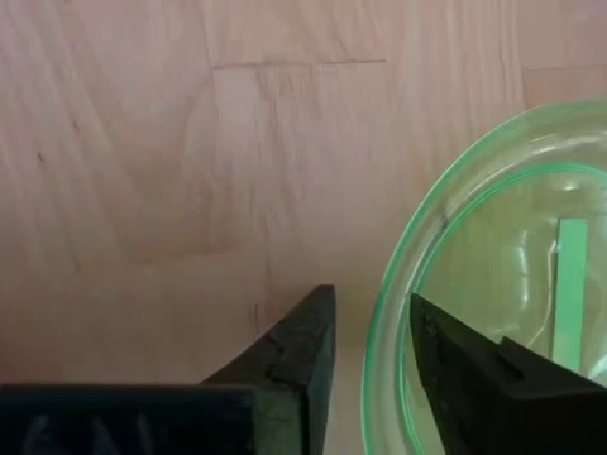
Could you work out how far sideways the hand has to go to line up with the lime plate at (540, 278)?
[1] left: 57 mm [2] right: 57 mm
[2]

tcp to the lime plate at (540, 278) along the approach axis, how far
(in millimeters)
21 mm

